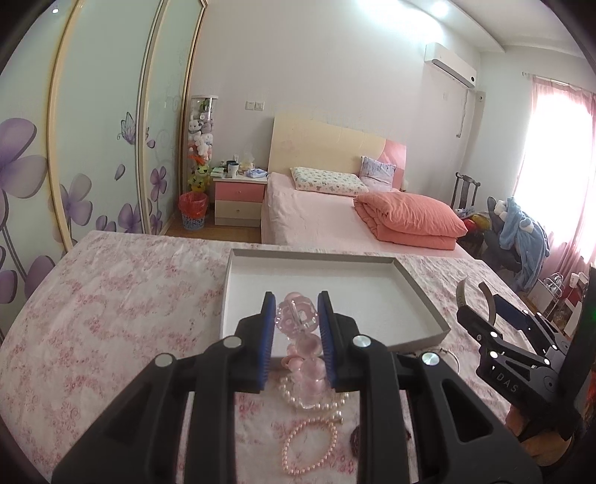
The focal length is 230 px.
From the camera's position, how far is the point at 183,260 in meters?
0.377

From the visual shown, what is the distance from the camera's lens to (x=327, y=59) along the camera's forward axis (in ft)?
5.547

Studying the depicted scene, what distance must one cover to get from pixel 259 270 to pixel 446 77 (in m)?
3.219

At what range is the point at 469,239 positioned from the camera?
1905 mm

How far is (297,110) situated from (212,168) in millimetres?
998

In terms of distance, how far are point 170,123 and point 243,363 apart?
2.042 meters

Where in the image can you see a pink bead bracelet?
(298, 317)

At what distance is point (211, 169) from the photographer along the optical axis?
205.3 centimetres

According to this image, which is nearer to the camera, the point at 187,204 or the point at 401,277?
the point at 401,277

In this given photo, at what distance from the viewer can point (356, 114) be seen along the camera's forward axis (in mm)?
2022

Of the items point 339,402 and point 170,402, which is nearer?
point 170,402

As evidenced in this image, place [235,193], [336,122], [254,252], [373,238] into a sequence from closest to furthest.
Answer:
1. [254,252]
2. [373,238]
3. [235,193]
4. [336,122]

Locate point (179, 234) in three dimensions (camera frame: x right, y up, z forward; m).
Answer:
(-0.999, 0.075, 1.773)

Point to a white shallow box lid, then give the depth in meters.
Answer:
(417, 294), 0.363 meters

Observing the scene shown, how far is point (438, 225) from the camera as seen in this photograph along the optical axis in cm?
123.5

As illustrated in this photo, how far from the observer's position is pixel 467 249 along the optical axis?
194.9 centimetres

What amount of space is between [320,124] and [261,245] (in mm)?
1921

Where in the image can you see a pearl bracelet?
[317, 400]

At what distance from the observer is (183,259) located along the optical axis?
379 mm

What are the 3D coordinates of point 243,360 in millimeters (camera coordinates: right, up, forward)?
(-19, -41, 71)
